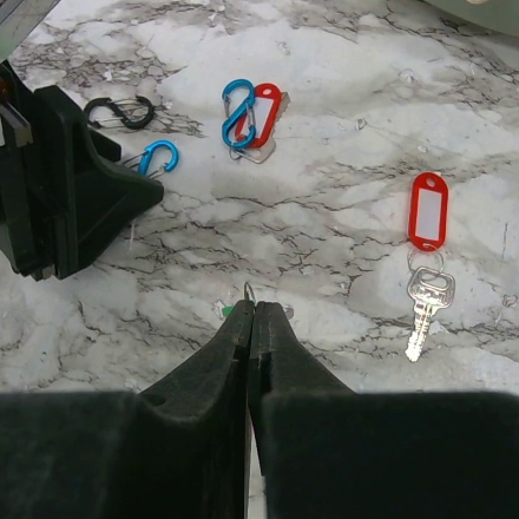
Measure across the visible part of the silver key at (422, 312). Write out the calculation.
Actual size ≈ 5.1 cm
Opposite edges: (408, 357), (437, 271)
Size in pixels = √((437 − 408)² + (357 − 271)²) = 91 px
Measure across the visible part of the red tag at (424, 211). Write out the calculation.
Actual size ≈ 2.1 cm
Opposite edges: (410, 210), (446, 213)
Size in pixels = √((446 − 410)² + (213 − 210)²) = 36 px
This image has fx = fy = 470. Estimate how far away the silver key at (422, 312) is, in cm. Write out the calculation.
Distance from the camera = focal length × actual size ÷ size in pixels = 470 × 5.1 ÷ 91 = 26.3 cm
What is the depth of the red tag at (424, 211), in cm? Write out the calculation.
Distance from the camera = focal length × actual size ÷ size in pixels = 470 × 2.1 ÷ 36 = 27.4 cm
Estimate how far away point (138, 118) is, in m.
0.319
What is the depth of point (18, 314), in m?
0.294
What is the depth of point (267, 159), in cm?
29.7
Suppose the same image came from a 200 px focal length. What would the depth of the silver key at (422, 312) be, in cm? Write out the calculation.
Distance from the camera = focal length × actual size ÷ size in pixels = 200 × 5.1 ÷ 91 = 11.2 cm
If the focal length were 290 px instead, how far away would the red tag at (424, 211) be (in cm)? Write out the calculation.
Distance from the camera = focal length × actual size ÷ size in pixels = 290 × 2.1 ÷ 36 = 16.9 cm
